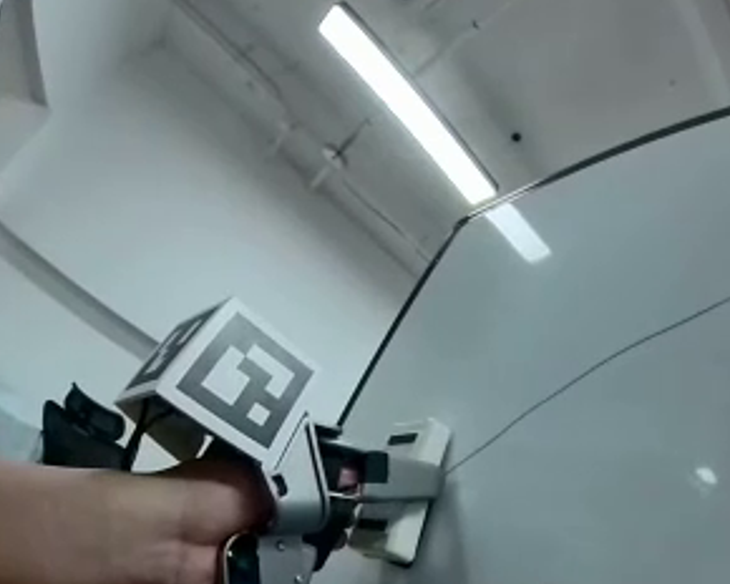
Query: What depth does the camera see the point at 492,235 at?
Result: 51 cm
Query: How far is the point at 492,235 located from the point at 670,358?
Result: 37 cm
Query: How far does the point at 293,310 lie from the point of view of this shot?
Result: 296 cm
